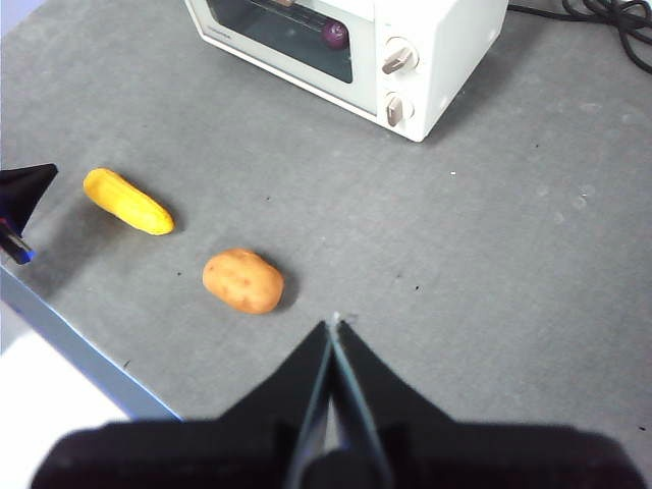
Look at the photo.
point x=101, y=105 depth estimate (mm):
658
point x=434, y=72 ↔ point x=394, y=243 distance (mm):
190
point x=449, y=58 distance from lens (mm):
483
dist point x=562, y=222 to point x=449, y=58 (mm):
226
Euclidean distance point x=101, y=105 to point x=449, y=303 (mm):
551
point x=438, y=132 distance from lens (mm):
593
